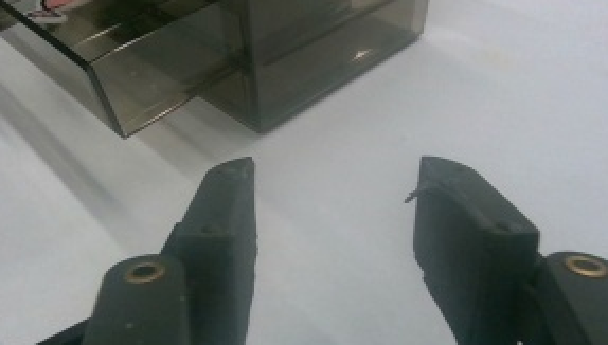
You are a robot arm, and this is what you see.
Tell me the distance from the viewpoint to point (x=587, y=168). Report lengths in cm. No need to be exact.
Approximately 20 centimeters
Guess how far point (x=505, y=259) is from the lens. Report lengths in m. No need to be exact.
Approximately 0.07 meters
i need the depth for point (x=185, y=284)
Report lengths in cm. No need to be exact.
Approximately 7 centimeters
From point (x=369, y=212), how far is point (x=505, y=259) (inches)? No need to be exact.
Approximately 4 inches
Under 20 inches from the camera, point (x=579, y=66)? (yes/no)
Yes
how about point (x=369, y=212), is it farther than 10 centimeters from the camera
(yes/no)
Yes
